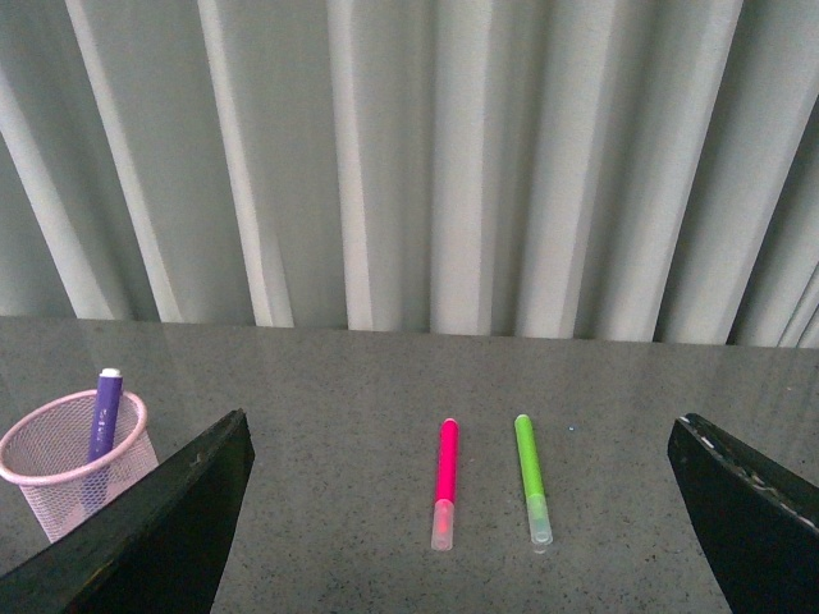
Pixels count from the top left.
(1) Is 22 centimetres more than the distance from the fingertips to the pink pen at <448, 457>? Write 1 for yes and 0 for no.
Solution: 0
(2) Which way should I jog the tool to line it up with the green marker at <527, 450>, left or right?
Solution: Right
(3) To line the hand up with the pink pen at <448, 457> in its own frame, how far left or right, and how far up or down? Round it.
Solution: Right 1 inch; down 10 inches
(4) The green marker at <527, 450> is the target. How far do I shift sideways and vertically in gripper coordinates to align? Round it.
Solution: Right 4 inches; down 10 inches
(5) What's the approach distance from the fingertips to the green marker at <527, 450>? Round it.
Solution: 10 inches
